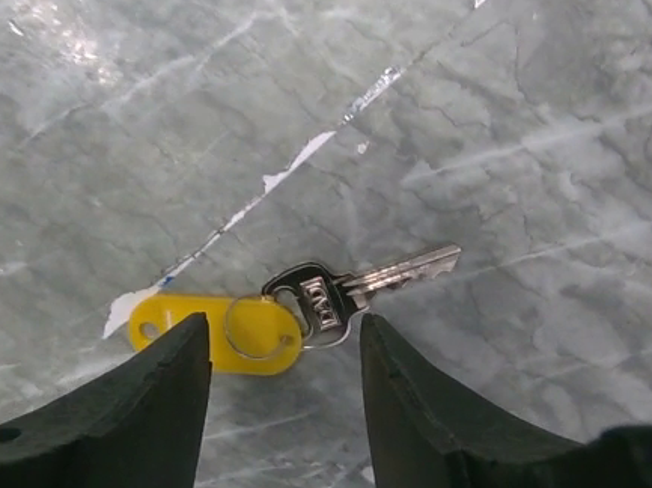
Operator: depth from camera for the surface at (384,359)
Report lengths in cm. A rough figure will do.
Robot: About 11 cm.
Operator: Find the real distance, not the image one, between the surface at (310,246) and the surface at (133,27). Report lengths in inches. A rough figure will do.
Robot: About 3 in.
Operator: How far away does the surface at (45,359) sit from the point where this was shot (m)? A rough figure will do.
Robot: About 0.17 m.
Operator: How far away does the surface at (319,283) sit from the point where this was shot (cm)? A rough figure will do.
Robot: About 16 cm.
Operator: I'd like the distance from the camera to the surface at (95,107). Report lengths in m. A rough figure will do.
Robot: About 0.15 m.
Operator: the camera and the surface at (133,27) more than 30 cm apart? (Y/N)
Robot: N.
